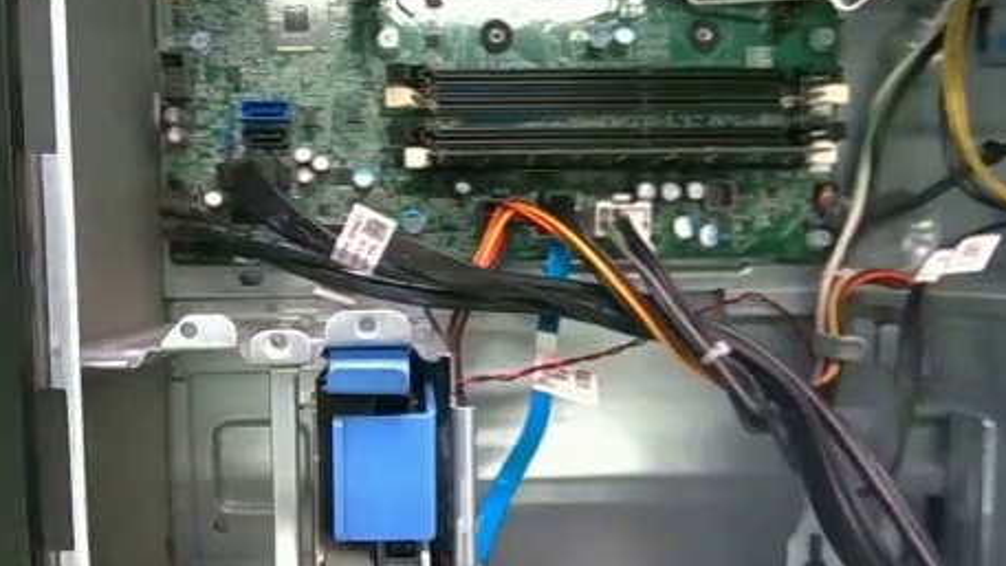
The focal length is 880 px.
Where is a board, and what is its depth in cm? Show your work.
Location: (258, 23)
Endpoints: (159, 28), (839, 28)
Size in pixels = 839 - 159 = 680 px
Physical size ≈ 24.5 cm
Distance = focal length * physical size / size in pixels = 880 * 24.5 / 680 = 31.7 cm
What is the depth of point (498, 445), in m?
0.341
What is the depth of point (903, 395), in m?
0.258
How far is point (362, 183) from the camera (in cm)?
30.7
